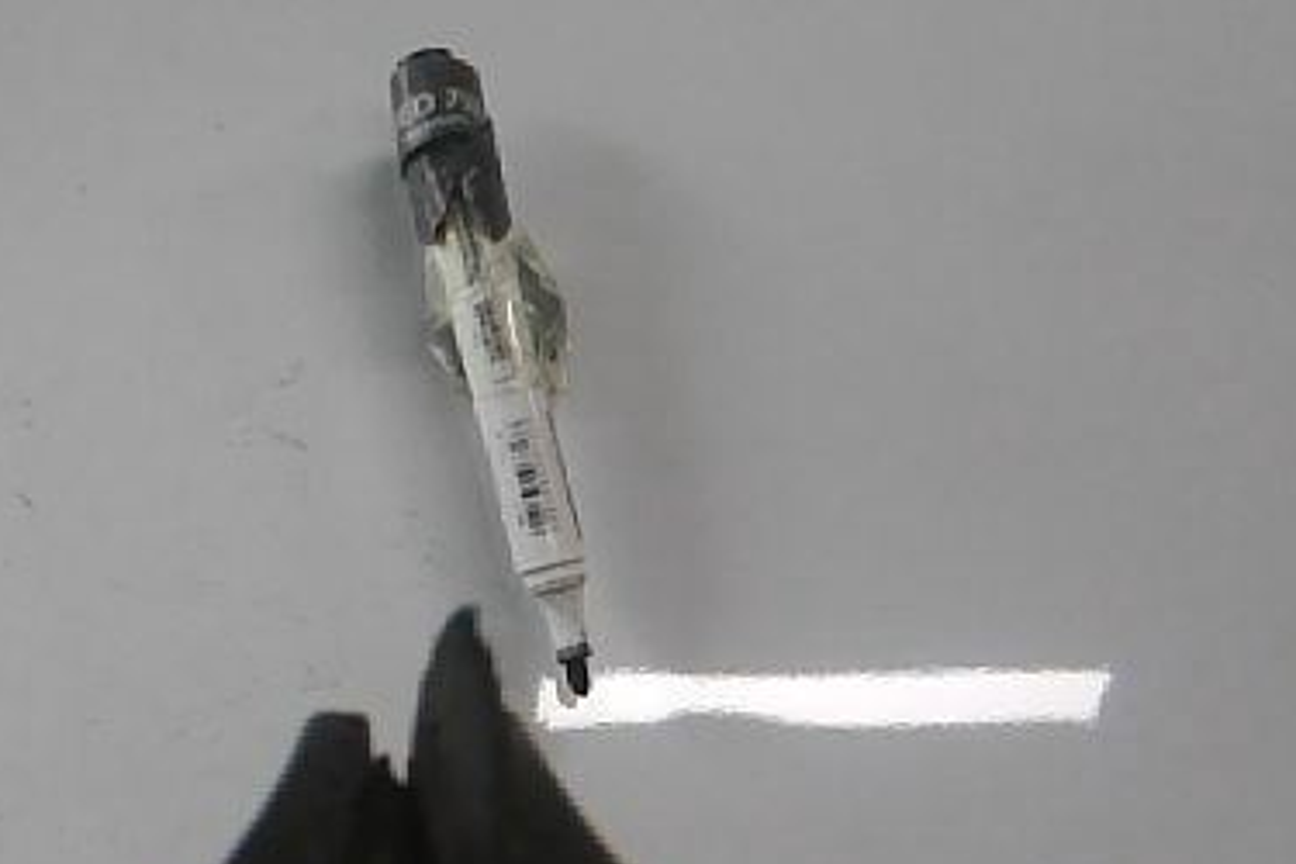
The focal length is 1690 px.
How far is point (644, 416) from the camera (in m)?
0.366
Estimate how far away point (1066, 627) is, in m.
0.356
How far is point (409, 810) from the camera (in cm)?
11.8
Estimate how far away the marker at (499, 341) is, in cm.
35.0
